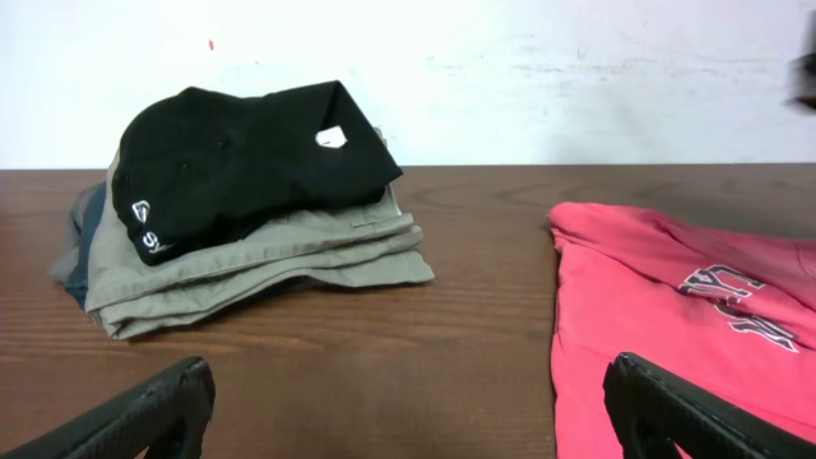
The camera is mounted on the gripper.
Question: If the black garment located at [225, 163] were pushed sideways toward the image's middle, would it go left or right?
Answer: right

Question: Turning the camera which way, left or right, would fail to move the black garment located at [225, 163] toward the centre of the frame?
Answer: right

